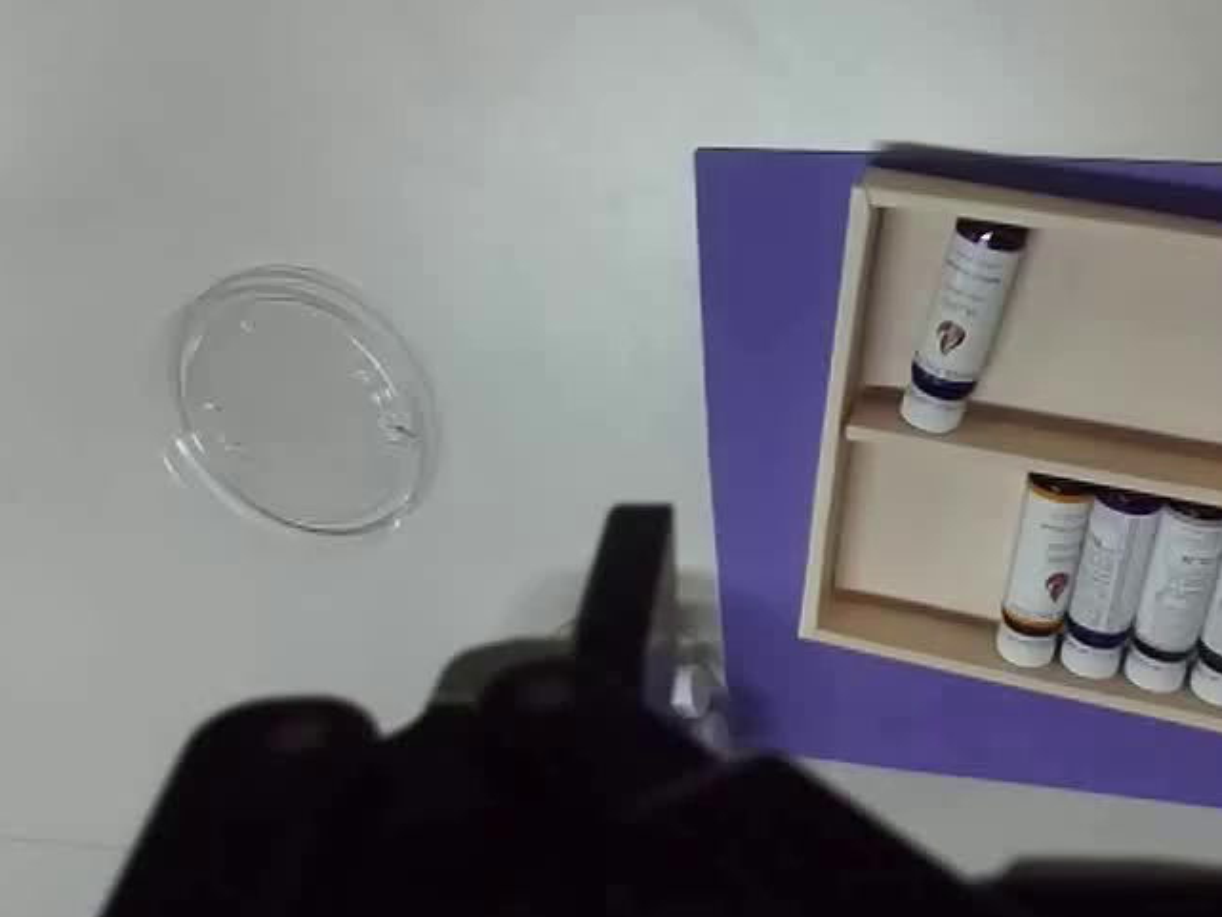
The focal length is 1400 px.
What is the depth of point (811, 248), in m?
0.496
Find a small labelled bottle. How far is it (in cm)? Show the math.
Pixel: (988, 246)
Edge pixels: (925, 429), (995, 221)
Span in the image = √((995 − 925)² + (429 − 221)²) = 219 px
True span ≈ 7.8 cm
Depth = focal length × true span / span in the image = 1400 × 7.8 / 219 = 49.9 cm
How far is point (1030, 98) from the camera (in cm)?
45.9
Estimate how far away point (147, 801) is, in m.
0.683
